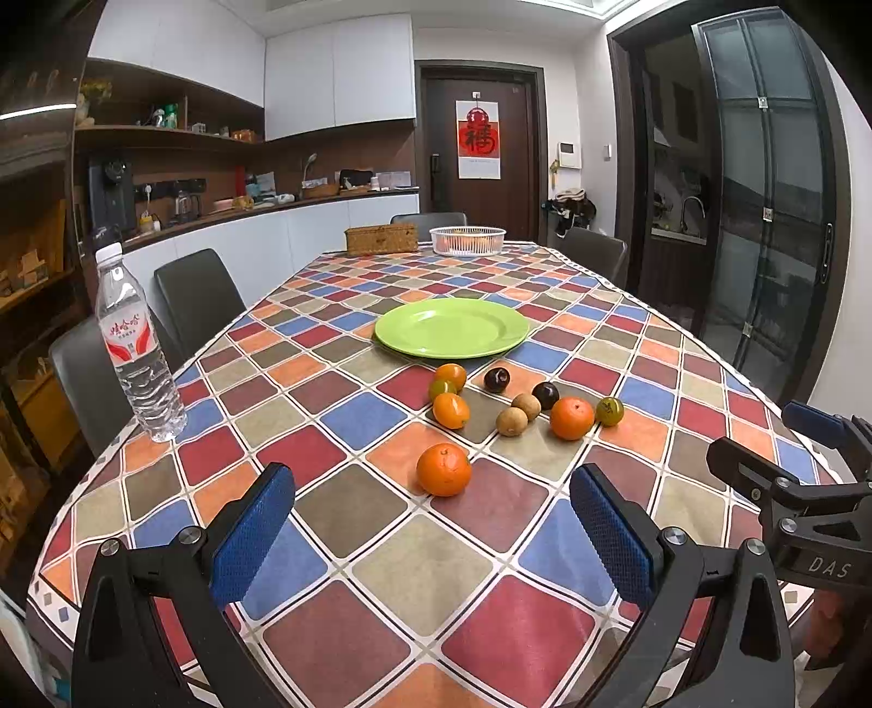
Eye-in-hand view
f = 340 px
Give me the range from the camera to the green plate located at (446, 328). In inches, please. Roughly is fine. 20 inches.
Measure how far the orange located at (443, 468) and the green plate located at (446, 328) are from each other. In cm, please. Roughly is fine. 30 centimetres.
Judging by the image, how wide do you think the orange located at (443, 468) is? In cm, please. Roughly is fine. 4 centimetres.
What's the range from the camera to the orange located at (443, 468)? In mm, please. 228 millimetres.
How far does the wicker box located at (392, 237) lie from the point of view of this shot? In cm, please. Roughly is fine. 110 centimetres.
